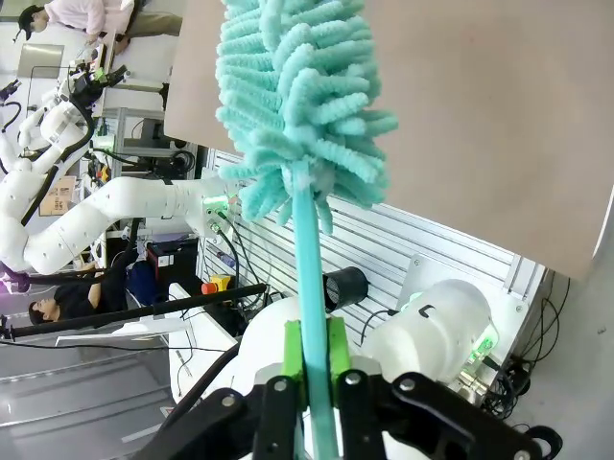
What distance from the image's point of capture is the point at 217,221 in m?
1.027

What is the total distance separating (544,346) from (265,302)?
1.124 metres

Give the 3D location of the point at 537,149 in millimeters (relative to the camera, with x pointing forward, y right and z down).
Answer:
(346, 279, -105)

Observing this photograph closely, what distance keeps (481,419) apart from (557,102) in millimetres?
408

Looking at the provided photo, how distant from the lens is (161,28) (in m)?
2.207

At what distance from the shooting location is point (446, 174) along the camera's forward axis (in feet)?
1.444

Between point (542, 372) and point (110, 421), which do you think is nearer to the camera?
point (542, 372)

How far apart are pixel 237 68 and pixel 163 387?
4.309 m

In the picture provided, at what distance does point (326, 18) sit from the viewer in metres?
0.128

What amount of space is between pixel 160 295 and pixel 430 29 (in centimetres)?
227.7

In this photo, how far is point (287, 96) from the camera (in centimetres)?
12.5

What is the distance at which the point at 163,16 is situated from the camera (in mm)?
2152

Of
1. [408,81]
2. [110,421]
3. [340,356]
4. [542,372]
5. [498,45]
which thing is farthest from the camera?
[110,421]

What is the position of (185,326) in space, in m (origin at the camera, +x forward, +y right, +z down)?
(0.920, -0.345, 0.254)

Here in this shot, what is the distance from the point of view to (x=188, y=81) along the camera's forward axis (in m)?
0.933

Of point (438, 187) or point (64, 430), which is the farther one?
point (64, 430)

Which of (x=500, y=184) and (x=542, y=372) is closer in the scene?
(x=500, y=184)

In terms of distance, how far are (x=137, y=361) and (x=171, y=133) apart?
373.4 cm

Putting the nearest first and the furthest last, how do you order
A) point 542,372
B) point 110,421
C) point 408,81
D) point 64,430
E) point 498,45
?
1. point 498,45
2. point 408,81
3. point 542,372
4. point 64,430
5. point 110,421

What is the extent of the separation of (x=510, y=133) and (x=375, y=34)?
0.272 metres

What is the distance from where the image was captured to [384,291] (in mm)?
690

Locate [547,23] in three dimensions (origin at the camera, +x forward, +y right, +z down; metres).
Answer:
(0.300, 0.303, -0.270)

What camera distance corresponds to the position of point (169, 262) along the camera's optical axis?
89.21 inches
